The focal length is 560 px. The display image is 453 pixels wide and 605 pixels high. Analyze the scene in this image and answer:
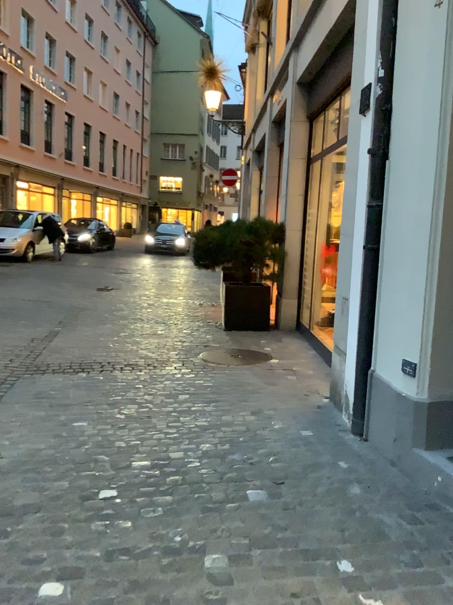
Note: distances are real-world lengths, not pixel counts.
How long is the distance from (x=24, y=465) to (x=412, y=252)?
236 cm

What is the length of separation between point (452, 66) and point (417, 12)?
0.55 meters

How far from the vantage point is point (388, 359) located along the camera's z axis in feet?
10.7

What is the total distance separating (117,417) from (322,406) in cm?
148

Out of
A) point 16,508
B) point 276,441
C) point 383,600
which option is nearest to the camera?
point 383,600

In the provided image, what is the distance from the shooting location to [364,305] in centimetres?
365

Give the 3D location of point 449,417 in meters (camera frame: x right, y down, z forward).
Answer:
(1.15, 0.59, 2.92)

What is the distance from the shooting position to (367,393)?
347cm

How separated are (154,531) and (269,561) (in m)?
0.50

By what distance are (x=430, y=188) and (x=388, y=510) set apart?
1542 millimetres

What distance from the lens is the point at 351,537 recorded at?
2.37 meters

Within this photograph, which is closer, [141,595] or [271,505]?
[141,595]

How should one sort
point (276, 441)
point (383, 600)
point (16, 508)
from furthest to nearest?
point (276, 441) → point (16, 508) → point (383, 600)

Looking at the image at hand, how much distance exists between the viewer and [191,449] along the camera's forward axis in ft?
10.8

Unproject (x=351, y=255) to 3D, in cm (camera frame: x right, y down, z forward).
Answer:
(87, -33, 395)

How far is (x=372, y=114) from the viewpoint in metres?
3.51

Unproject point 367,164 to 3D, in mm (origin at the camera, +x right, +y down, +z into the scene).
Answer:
(905, -885, 3625)

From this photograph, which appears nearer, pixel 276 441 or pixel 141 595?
pixel 141 595

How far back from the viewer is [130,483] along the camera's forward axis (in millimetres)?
2817

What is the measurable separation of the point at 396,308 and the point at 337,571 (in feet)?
5.03

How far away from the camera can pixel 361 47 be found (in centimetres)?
384

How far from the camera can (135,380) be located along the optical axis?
4.73 metres

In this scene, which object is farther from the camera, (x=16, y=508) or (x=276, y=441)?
(x=276, y=441)
